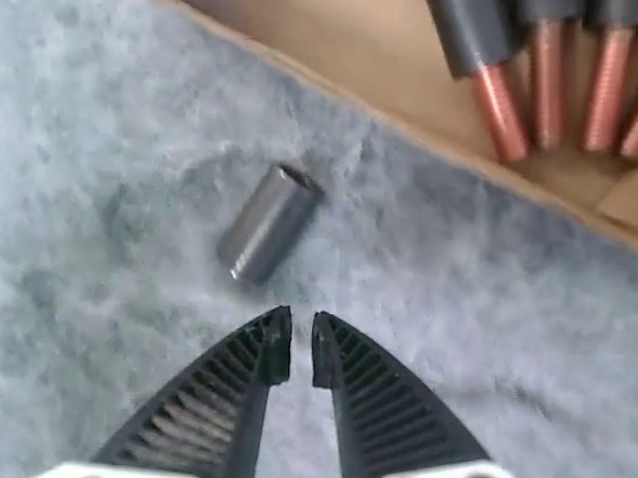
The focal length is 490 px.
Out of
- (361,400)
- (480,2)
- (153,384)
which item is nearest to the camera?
(361,400)

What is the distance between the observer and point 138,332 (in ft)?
0.60

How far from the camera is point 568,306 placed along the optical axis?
0.16m

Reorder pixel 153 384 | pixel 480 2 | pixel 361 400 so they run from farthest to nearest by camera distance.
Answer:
pixel 153 384
pixel 480 2
pixel 361 400

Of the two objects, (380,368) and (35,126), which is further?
(35,126)

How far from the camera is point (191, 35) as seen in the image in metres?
0.16

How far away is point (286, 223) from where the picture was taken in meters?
0.16

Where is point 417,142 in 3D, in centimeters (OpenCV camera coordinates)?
(3.1, -3.0, 15.4)

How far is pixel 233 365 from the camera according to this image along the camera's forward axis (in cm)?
10.4

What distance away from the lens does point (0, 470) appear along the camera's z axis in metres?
0.21

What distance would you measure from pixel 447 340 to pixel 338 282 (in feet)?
0.14

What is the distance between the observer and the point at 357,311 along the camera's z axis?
170mm

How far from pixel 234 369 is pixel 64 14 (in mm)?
138

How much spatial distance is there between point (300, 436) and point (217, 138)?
4.39 inches

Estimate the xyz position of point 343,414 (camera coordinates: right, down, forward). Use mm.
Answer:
(5, 34, 95)

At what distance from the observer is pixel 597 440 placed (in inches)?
6.42

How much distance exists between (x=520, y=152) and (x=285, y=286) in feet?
0.29

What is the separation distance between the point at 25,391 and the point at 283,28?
169mm

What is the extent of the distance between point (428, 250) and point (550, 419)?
0.07m

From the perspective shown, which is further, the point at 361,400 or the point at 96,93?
the point at 96,93

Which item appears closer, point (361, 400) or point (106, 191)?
point (361, 400)

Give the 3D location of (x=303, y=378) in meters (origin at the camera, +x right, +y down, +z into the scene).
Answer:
(-0.005, 0.050, 0.177)

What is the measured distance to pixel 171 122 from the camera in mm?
166
